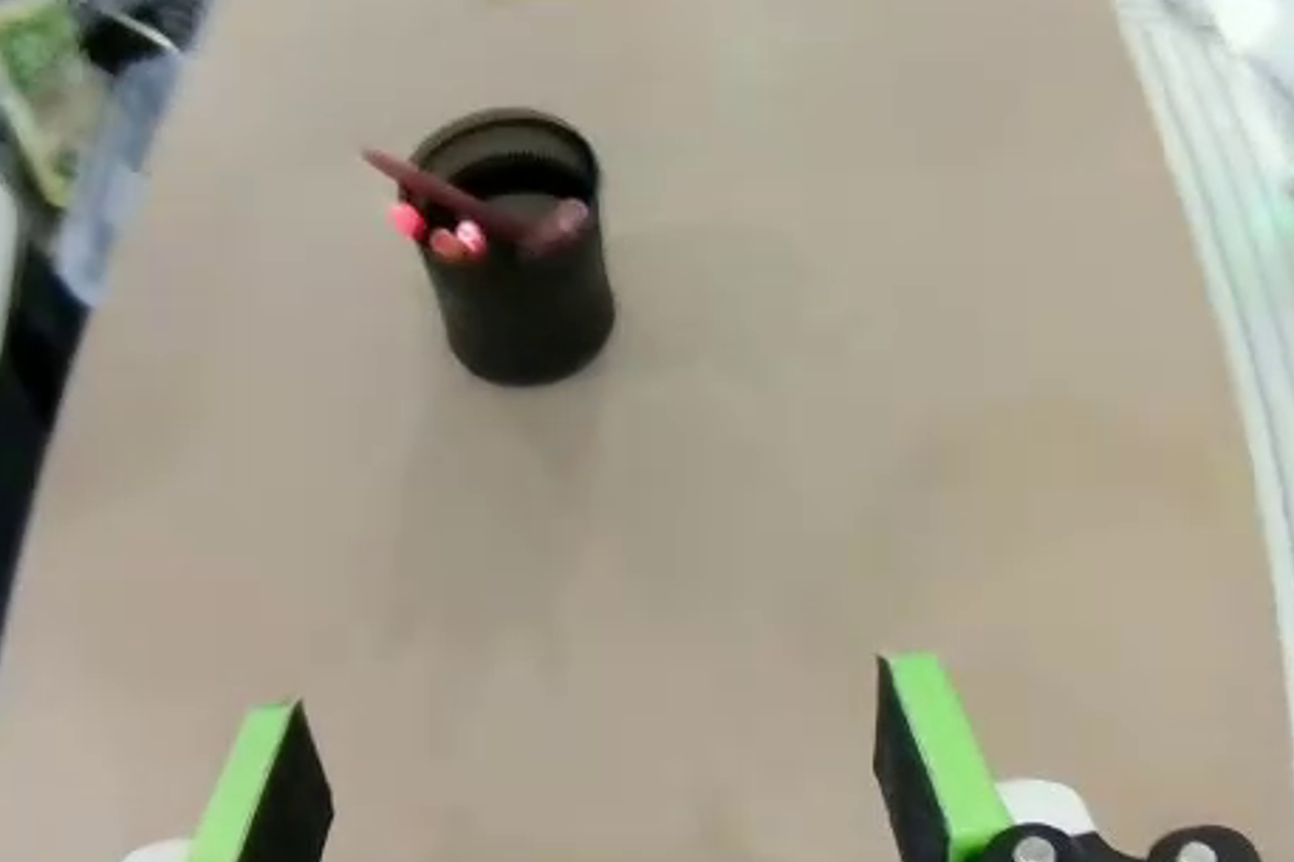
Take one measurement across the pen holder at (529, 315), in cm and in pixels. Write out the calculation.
Physical span ≈ 12.3 cm
Opposite edges: (497, 111), (530, 383)
Apparent span = sqrt((530 - 497)^2 + (383 - 111)^2) = 274 px
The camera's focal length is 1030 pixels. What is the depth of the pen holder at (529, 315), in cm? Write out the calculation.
Distance from the camera = focal length * physical span / apparent span = 1030 * 12.3 / 274 = 46.2 cm
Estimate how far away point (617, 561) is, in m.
0.436
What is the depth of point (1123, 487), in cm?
42.6
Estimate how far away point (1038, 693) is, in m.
0.390
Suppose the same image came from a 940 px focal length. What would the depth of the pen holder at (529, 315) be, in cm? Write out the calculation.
Distance from the camera = focal length * physical span / apparent span = 940 * 12.3 / 274 = 42.2 cm
